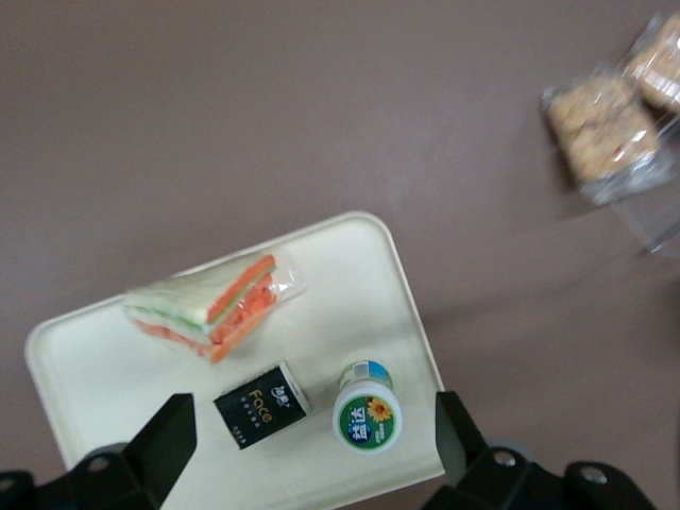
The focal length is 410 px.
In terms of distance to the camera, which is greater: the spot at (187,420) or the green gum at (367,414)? The green gum at (367,414).
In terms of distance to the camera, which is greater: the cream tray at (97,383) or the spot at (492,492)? The cream tray at (97,383).
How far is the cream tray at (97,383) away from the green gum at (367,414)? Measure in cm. About 28.5 centimeters.
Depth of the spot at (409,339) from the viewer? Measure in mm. About 396 millimeters.
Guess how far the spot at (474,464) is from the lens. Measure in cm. About 9.5 centimeters.
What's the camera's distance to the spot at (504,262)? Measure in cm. About 39.0 centimeters.
